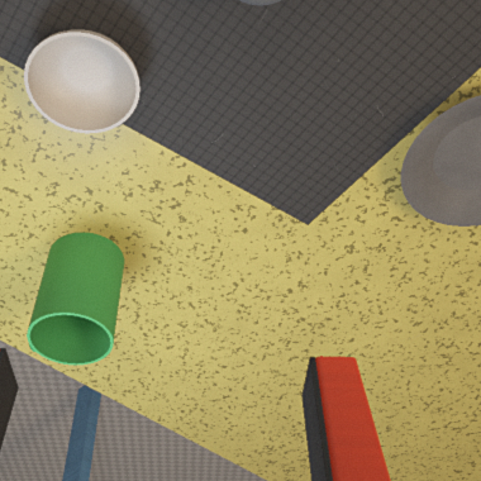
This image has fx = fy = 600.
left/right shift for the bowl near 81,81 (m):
0.105 to the left
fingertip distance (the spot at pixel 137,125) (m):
0.447
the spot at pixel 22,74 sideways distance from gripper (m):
0.157 to the left
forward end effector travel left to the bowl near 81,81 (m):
0.390
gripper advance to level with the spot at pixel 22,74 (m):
0.393
